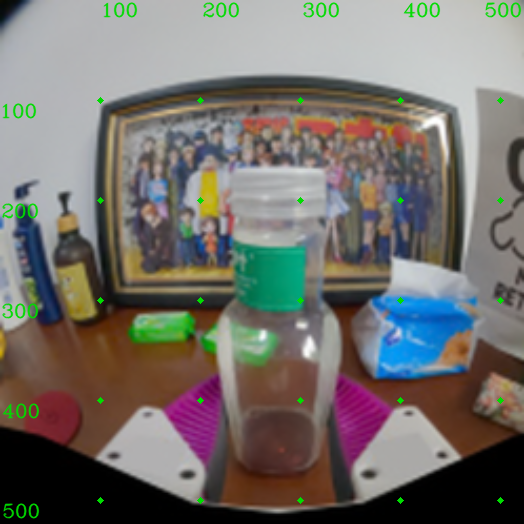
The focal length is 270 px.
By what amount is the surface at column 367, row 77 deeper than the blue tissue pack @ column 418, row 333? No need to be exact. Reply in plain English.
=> The range offset of the surface at column 367, row 77 beyond the blue tissue pack @ column 418, row 333 is 119 millimetres.
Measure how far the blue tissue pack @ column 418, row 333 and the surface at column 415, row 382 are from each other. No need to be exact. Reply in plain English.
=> The real-world distance between the blue tissue pack @ column 418, row 333 and the surface at column 415, row 382 is approximately 54 millimetres.
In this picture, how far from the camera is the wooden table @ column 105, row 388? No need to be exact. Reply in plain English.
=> As far as I can tell, the wooden table @ column 105, row 388 is 227 millimetres from the camera.
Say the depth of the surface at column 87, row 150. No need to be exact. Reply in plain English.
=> The depth of the surface at column 87, row 150 is 401 millimetres.
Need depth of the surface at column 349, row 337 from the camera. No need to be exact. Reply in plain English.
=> In this image, the depth of the surface at column 349, row 337 is roughly 316 millimetres.
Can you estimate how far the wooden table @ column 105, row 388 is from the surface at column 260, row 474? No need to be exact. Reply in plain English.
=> Measured point to point, the surface at column 260, row 474 and the wooden table @ column 105, row 388 are 187 millimetres apart.
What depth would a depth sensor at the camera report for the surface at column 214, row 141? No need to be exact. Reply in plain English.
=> The surface at column 214, row 141 is at a depth of 354 millimetres.
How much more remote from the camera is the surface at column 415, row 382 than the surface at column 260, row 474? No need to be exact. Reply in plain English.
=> Relative to the camera, the surface at column 415, row 382 is deeper than the surface at column 260, row 474 by 73 millimetres.
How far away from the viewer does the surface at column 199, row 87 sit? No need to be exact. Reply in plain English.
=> The surface at column 199, row 87 sits 316 millimetres from the camera.
